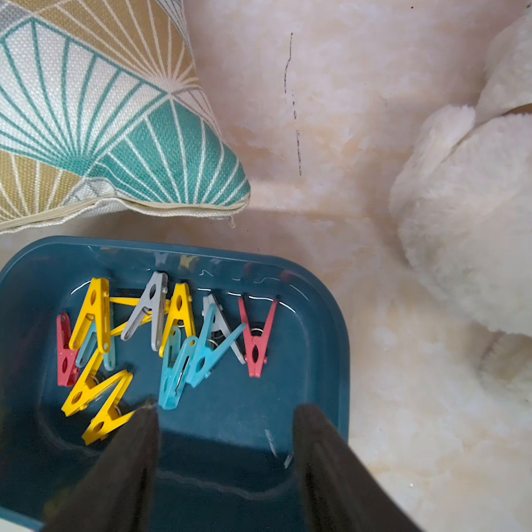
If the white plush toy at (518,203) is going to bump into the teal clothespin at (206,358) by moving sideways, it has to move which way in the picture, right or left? Left.
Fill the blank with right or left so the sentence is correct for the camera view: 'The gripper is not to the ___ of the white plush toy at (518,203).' Right.
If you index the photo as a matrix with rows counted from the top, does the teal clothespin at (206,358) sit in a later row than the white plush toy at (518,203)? Yes.
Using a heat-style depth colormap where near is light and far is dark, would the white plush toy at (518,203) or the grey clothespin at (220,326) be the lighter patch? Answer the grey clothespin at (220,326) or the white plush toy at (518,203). The white plush toy.
